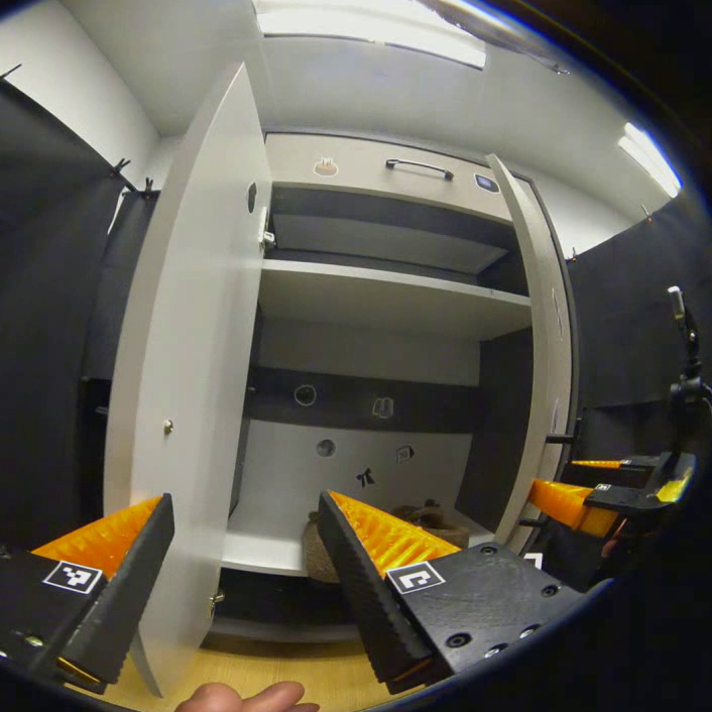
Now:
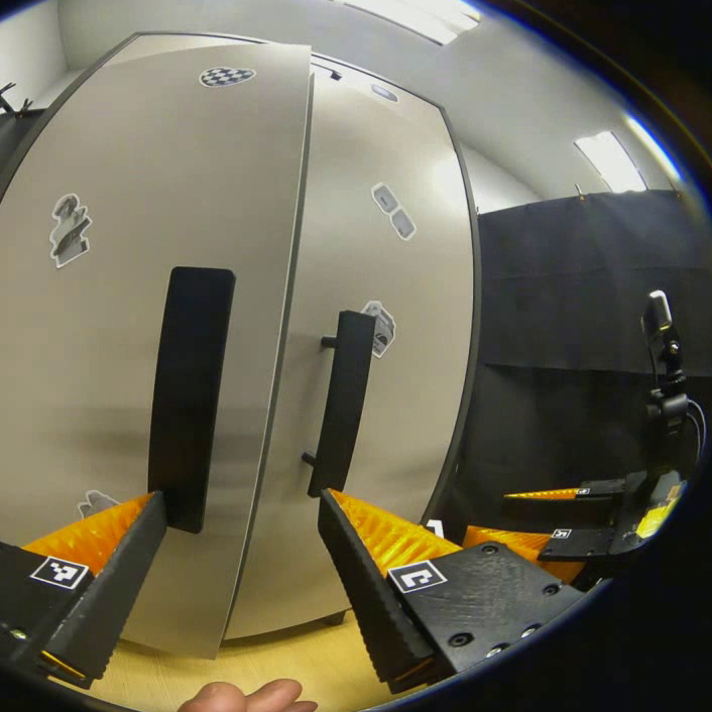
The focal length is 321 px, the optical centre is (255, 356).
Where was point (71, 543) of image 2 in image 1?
on the gripper
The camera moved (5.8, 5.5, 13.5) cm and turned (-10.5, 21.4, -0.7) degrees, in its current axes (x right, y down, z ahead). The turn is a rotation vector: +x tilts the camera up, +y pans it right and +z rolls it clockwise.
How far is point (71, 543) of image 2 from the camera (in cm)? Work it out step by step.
In image 1: it moves with the camera, so can't triangulate
Depth ≈ 8.1 cm
